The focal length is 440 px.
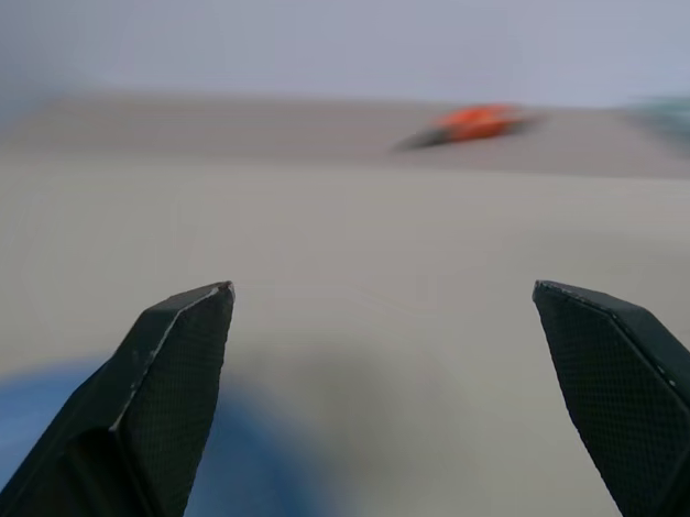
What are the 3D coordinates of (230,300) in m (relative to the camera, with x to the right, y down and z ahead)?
(-0.027, 0.010, 0.103)

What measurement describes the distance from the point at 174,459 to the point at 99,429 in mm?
16

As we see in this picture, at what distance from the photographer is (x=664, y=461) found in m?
0.06

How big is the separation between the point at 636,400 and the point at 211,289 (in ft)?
0.26

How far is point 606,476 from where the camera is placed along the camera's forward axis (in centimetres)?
7.3

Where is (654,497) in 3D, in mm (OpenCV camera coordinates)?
(45, 35, 62)

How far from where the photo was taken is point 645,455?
0.212 feet

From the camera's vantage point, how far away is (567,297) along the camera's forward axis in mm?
87

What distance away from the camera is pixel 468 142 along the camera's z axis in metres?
0.47

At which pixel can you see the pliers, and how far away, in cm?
[468, 123], 48.8 cm

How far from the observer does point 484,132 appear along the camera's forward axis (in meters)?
0.49

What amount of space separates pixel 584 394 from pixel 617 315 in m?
0.02

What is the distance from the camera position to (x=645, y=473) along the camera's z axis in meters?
0.06

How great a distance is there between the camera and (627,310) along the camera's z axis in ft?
0.25

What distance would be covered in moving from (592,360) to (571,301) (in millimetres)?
12
